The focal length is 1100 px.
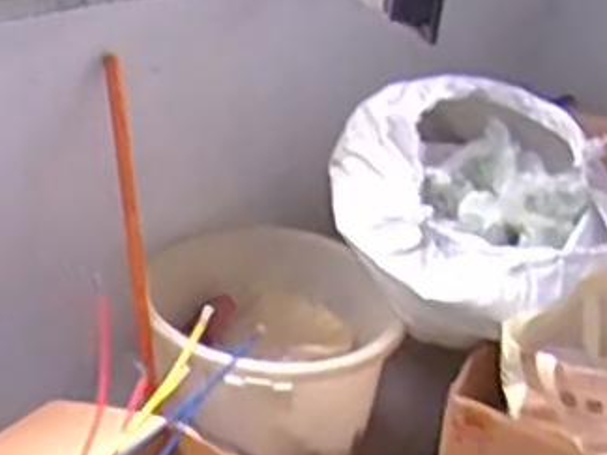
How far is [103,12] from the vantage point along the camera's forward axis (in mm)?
1462

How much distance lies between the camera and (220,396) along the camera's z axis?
1.488 meters

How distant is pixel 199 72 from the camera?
1.646 meters

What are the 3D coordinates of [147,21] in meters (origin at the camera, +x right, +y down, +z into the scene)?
(-0.216, -0.284, 1.527)

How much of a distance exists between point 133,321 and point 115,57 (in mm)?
363

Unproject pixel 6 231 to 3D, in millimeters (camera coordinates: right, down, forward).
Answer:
(-401, 5, 1482)

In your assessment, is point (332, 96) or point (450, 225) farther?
point (332, 96)

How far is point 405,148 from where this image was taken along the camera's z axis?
1.587 metres

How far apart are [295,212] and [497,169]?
1.251 ft

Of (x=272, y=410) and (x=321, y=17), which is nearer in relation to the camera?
(x=272, y=410)

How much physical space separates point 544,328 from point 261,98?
57.9cm

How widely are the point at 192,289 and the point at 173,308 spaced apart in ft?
0.142

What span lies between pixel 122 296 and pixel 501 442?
55.7 cm

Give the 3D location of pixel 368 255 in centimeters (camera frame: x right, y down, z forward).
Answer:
(9.0, 3.9, 153.9)

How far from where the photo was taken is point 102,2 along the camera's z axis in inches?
57.12

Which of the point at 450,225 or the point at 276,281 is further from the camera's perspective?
the point at 276,281

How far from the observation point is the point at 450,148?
1608mm

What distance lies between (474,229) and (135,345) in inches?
19.75

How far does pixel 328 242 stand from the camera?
1.800m

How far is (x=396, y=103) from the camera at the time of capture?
1627 mm

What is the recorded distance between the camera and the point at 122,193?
1565 mm
